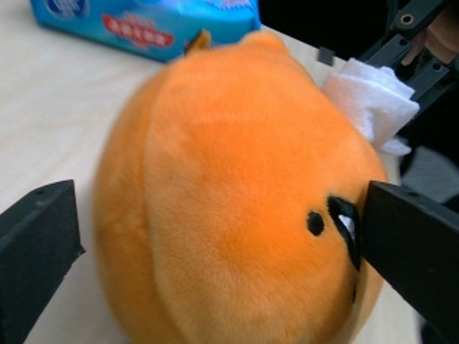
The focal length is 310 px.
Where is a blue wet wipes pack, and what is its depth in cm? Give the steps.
Location: (149, 27)
Opposite edges: (62, 30), (251, 30)
Span in the image = 251 − 62 = 189 px
Physical span ≈ 16.4 cm
Distance from the camera = focal length × physical span / span in the image = 310 × 16.4 / 189 = 26.9 cm
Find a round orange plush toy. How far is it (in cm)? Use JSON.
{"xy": [238, 168], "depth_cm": 7.8}
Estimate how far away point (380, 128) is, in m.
0.119
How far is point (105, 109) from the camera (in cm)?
22.4
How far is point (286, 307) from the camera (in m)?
0.083
